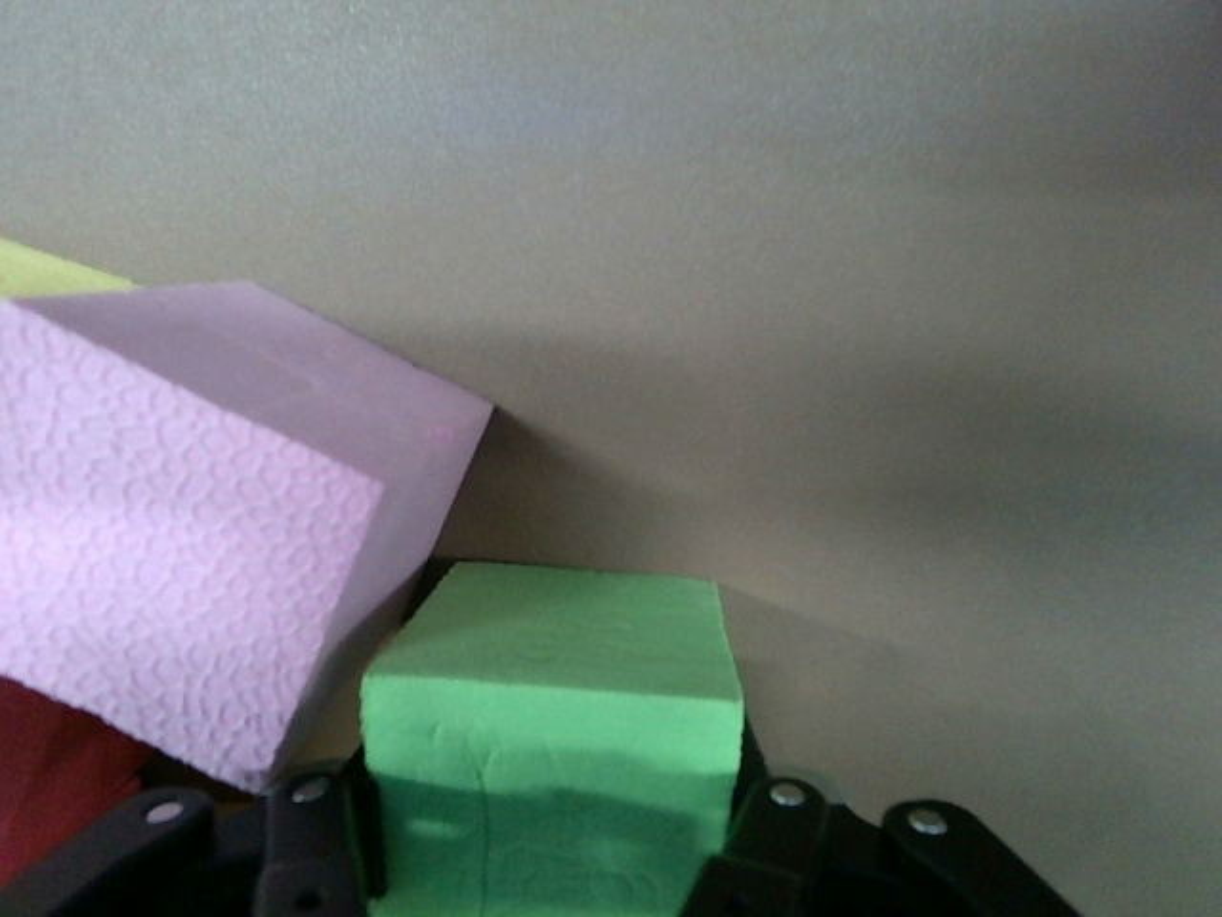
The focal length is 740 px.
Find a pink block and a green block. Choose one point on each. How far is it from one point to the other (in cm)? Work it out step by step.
Pink block: pixel (231, 472), depth ≈ 10.7 cm
Green block: pixel (554, 711), depth ≈ 11.3 cm
Offset across the image ≈ 5.9 cm
Depth offset = 11.3 - 10.7 = 0.6 cm
Total distance = √(offset across the image² + depth offset²) = √(5.9² + 0.6²) = 5.9 cm
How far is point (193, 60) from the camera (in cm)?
14.6
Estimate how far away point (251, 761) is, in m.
0.120
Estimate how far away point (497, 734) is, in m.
0.114
